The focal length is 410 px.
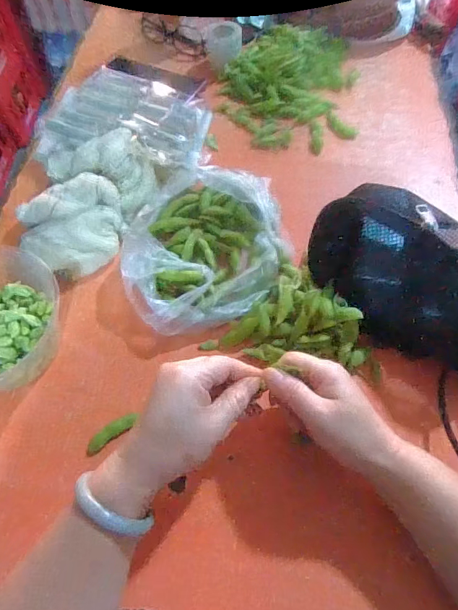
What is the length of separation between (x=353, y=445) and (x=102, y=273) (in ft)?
1.037

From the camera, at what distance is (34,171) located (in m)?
0.546

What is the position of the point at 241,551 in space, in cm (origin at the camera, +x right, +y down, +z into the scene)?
(1.1, 20.8, 34.9)

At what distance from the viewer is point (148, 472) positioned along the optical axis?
29.2 centimetres

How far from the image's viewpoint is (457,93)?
1.821 m

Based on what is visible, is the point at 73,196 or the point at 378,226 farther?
the point at 73,196

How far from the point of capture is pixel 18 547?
35.0cm

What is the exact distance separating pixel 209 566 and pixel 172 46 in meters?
0.725

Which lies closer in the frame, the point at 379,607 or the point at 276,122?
the point at 379,607

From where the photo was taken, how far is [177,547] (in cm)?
34.6

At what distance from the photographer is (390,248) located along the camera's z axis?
0.407m

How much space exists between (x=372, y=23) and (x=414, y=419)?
0.591m

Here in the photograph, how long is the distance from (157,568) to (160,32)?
746 millimetres

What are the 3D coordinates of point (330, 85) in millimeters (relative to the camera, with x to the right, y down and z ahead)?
(155, -334, 631)

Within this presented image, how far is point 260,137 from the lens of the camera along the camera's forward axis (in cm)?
57.6

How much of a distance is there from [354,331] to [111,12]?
69.6cm

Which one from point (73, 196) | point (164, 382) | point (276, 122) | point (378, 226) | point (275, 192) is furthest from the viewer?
point (276, 122)

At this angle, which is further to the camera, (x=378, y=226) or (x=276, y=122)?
(x=276, y=122)

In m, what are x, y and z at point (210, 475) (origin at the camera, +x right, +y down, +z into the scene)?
(-0.017, 0.153, 0.371)

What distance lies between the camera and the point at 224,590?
0.336 metres

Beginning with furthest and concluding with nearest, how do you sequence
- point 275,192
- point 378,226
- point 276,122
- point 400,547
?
point 276,122 > point 275,192 > point 378,226 > point 400,547

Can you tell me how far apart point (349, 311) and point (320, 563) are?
22.1 centimetres

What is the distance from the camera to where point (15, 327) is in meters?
0.396
